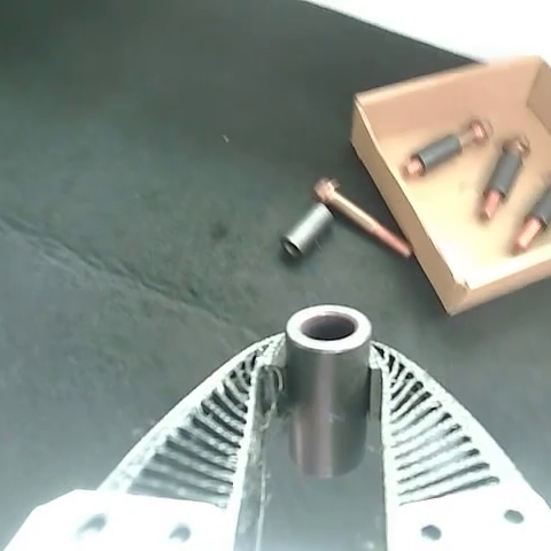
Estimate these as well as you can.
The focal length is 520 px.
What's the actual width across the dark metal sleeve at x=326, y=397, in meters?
Best guess: 0.019 meters.
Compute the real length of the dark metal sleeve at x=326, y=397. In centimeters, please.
I make the dark metal sleeve at x=326, y=397 about 4.3 centimeters.
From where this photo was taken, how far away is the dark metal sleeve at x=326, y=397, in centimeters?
Somewhere near 11.9 centimeters.
